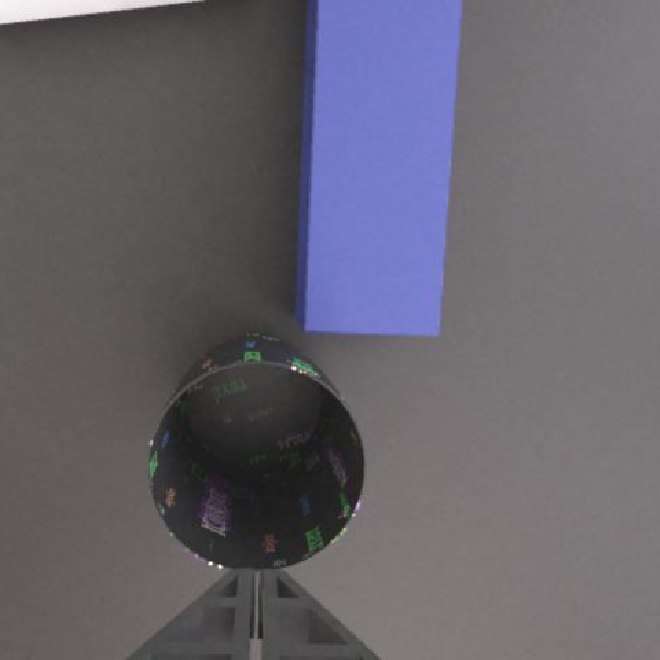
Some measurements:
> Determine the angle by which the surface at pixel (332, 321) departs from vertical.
90°
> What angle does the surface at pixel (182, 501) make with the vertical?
1°
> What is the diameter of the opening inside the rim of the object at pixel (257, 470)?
78 millimeters
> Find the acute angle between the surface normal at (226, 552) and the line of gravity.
90°
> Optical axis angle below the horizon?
79°
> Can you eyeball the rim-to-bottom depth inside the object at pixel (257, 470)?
100 millimeters
